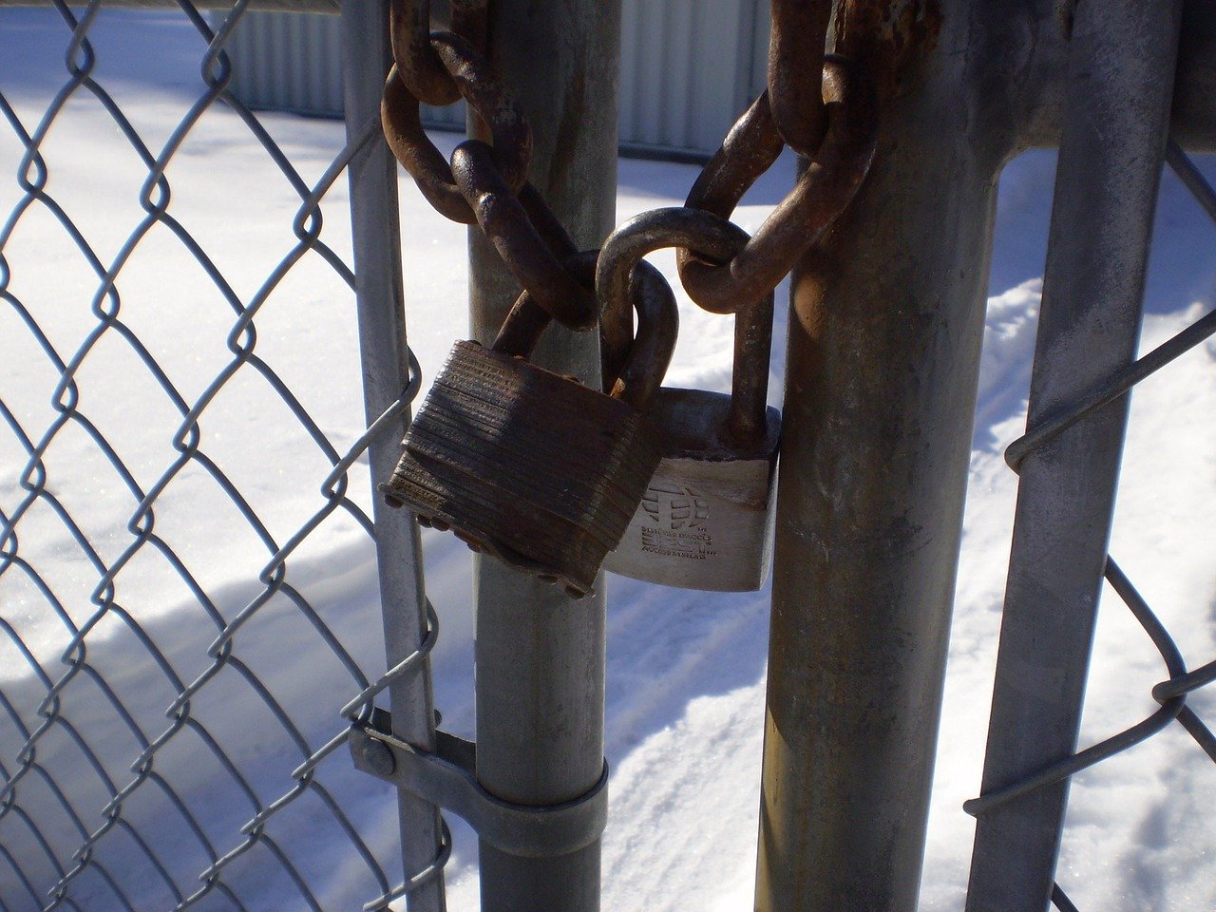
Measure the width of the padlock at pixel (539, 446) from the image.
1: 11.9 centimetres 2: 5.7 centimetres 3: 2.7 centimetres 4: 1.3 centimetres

2: 5.7 centimetres

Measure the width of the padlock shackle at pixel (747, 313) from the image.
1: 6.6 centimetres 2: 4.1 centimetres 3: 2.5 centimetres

2: 4.1 centimetres

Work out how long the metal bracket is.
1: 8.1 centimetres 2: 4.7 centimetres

1: 8.1 centimetres

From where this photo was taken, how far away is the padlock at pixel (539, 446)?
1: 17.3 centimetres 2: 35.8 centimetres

2: 35.8 centimetres

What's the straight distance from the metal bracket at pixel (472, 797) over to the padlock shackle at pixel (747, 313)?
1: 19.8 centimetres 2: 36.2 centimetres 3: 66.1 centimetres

1: 19.8 centimetres

